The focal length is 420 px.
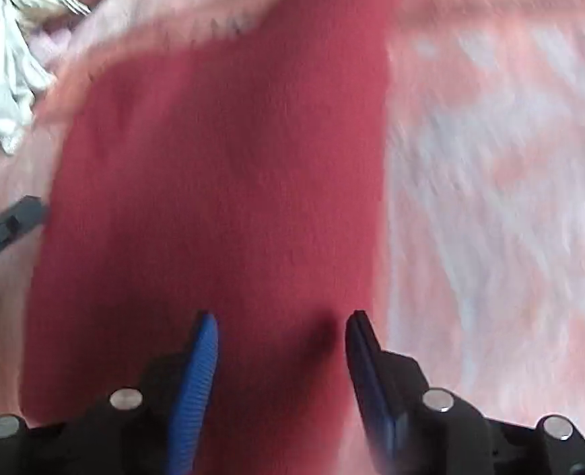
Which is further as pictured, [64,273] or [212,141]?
[64,273]

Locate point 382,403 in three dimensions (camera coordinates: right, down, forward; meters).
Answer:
(0.019, 0.035, 0.080)

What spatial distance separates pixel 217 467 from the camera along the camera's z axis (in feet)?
0.448

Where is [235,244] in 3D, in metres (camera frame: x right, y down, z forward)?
(-0.021, 0.003, 0.151)

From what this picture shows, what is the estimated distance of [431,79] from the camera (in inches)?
7.62

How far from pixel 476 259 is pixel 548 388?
0.062 m

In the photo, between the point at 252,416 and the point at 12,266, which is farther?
the point at 12,266

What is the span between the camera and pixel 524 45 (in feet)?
0.564

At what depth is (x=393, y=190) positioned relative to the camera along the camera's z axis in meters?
0.187

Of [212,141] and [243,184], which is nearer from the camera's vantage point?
[243,184]

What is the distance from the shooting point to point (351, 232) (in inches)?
5.74

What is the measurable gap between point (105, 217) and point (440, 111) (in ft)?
0.611

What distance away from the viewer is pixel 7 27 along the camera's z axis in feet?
1.499

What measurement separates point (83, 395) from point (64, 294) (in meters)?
0.060

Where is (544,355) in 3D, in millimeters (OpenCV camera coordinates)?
(96, 46, 132)

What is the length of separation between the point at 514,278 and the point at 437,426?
9.9cm

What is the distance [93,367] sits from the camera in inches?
7.21

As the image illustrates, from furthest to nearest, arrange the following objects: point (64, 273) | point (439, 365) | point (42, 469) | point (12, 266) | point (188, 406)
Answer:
point (12, 266) → point (64, 273) → point (439, 365) → point (188, 406) → point (42, 469)

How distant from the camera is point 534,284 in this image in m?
0.142

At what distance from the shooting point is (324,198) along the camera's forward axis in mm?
146

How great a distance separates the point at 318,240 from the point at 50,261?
173 millimetres

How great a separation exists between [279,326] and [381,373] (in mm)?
53

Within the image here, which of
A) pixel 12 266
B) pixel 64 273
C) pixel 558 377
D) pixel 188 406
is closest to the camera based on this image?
pixel 188 406
